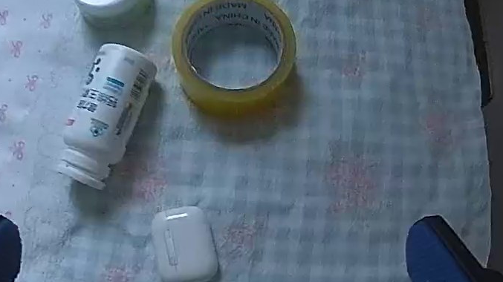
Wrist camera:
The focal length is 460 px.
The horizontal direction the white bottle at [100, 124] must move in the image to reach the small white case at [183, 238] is right.
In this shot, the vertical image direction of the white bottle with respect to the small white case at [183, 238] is up.
